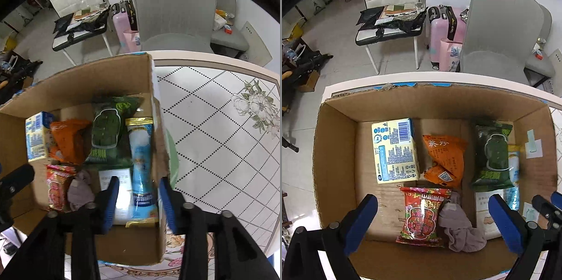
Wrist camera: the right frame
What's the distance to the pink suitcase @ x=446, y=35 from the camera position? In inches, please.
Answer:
Looks like 24.6 inches.
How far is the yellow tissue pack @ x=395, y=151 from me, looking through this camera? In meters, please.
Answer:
Looks like 0.199 meters.
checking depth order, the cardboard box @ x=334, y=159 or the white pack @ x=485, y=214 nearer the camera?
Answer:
Closer: the cardboard box
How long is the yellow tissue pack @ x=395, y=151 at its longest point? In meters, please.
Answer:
I make the yellow tissue pack @ x=395, y=151 about 0.091 meters.
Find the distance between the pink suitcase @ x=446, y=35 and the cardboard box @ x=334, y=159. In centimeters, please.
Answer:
~88.1 centimeters
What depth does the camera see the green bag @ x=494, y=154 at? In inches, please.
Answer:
That's 8.0 inches.
